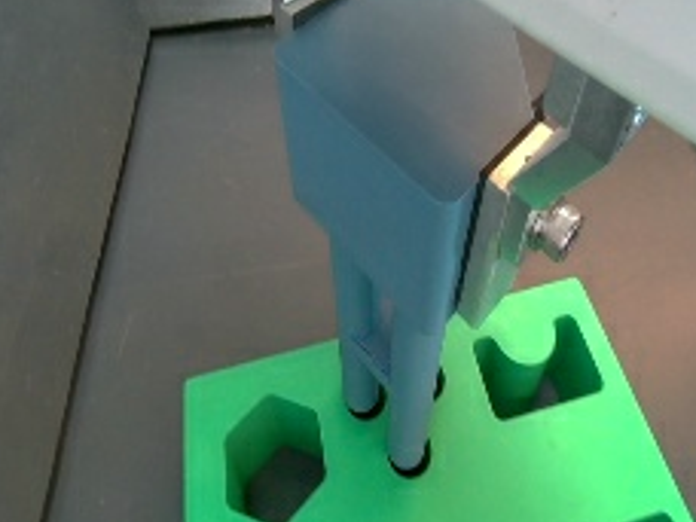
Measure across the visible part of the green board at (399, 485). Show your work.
Actual span ≈ 23.3 cm
Edge pixels: (187, 485), (673, 485)
Apparent span = 673 - 187 = 486 px
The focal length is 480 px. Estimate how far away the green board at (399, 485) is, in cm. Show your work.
Distance = focal length · actual span / apparent span = 480 · 23.3 / 486 = 23.0 cm
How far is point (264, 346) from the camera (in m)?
0.324
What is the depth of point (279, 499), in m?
0.273
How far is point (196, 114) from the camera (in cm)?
43.7
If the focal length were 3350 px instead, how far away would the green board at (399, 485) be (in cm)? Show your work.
Distance = focal length · actual span / apparent span = 3350 · 23.3 / 486 = 160.6 cm
